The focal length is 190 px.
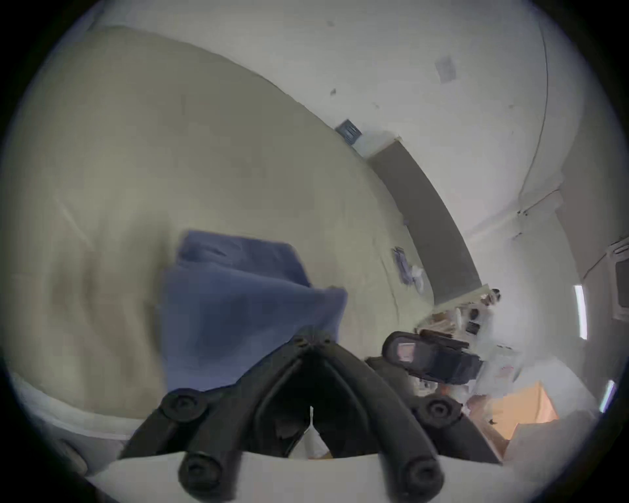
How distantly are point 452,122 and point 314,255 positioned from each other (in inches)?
69.63

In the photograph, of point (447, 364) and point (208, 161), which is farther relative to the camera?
point (208, 161)

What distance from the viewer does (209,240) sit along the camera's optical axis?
0.177 metres

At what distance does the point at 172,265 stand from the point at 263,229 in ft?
0.434

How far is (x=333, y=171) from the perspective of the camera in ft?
1.908

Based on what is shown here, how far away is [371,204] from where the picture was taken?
0.729m

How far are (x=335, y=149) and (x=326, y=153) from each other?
0.170 metres

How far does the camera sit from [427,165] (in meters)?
1.521

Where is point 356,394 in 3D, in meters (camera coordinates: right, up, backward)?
(0.015, -0.053, -0.055)

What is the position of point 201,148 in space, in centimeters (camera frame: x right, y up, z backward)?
(-16.8, 15.3, -21.3)

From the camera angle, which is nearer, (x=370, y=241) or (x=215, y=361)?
(x=215, y=361)

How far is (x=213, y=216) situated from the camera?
196mm

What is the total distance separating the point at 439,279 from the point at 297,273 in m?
0.908

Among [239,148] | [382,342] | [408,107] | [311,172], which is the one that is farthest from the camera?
[408,107]

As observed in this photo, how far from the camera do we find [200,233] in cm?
17.2

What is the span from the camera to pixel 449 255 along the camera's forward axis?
2.689 feet

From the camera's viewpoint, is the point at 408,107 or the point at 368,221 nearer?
the point at 368,221

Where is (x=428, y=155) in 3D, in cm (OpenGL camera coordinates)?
(107.5, 92.2, -139.8)

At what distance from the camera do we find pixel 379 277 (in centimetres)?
49.1

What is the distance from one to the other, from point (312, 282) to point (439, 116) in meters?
1.670

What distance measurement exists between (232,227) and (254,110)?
392 mm

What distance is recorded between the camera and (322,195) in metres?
0.435

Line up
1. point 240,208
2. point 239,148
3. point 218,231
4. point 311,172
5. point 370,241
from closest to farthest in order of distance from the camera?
point 218,231 < point 240,208 < point 239,148 < point 311,172 < point 370,241
